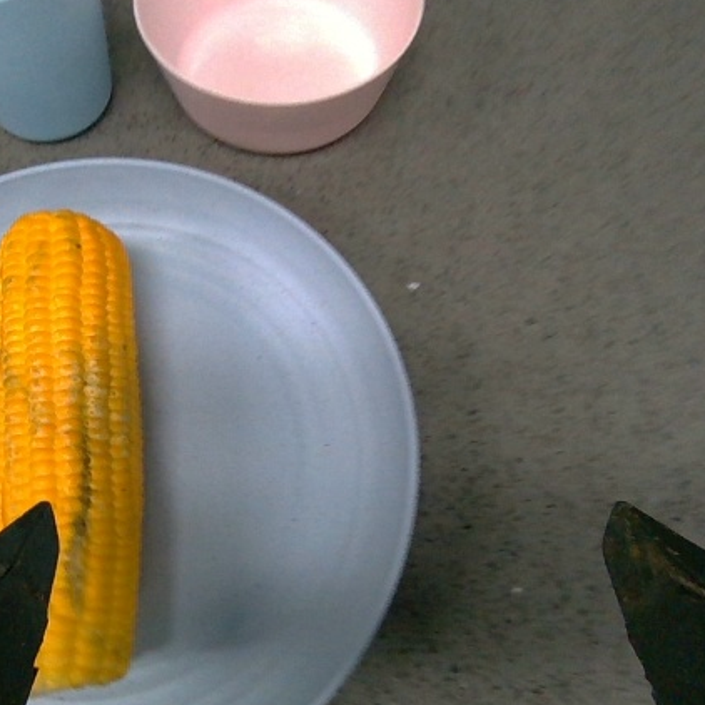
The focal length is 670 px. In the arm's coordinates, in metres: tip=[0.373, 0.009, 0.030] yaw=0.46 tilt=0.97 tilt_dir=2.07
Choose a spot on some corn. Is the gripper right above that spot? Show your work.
Corn: pixel (65, 396)
Where the gripper would land: (307, 607)
Gap right in the picture ≈ -0.072 m
Gap up in the picture ≈ 0.055 m
Picture right, in the arm's axes = (cos(yaw), sin(yaw)) = (cos(0.46), sin(0.46)) = (0.896, 0.444)
Picture up, in the arm's axes = (-sin(yaw), cos(yaw)) = (-0.444, 0.896)
Move = gap right × picture right + gap up × picture up = -0.072 × (0.896, 0.444) + 0.055 × (-0.444, 0.896) = (-0.089, 0.017) m
New position = tip + move = (0.373, 0.009) + (-0.089, 0.017) = (0.284, 0.026) m
Distance to move = √((-0.089)² + 0.017²) = 0.091 m
Lined up (within 0.02 m)? 0.091 ≥ 0.02, so no
